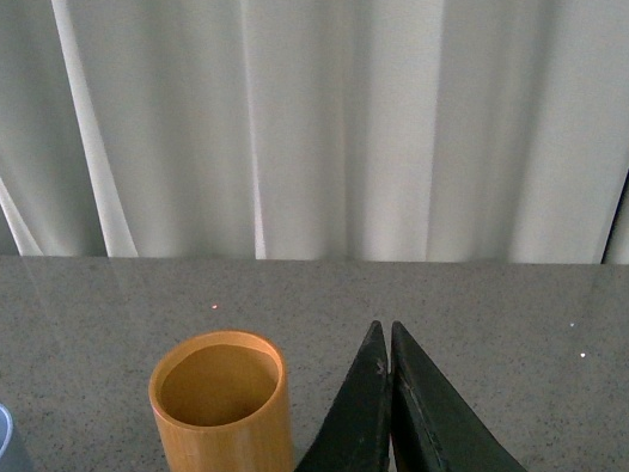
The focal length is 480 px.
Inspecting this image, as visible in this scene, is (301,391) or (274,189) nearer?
(301,391)

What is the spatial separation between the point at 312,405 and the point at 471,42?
392 millimetres

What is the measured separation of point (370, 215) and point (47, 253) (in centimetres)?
44.4

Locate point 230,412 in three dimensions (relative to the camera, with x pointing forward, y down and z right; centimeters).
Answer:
(34.7, 12.8, -6.0)

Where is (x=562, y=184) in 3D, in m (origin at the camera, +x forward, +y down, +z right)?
(0.556, -0.062, 0.298)

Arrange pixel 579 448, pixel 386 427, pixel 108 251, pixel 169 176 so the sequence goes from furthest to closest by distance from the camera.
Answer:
pixel 108 251, pixel 169 176, pixel 579 448, pixel 386 427

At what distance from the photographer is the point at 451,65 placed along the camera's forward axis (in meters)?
0.486

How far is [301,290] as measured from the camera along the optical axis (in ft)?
1.893

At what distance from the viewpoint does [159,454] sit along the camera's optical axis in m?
0.396

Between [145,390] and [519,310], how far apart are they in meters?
0.405

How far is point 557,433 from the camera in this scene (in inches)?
15.53

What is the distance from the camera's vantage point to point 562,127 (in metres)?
0.520

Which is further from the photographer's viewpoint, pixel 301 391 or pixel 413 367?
pixel 301 391

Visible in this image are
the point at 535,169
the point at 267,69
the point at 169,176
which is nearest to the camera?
the point at 267,69

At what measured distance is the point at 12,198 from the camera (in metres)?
0.611

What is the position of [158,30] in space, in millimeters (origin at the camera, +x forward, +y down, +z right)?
(512, -221, -167)

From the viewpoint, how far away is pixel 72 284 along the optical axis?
60.4cm

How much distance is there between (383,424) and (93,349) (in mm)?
504

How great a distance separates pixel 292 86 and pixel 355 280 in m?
0.242

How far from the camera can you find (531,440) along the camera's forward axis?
391 millimetres

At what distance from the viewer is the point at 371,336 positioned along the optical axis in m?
0.093

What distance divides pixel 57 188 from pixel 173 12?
273mm

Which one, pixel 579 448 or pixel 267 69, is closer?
pixel 579 448
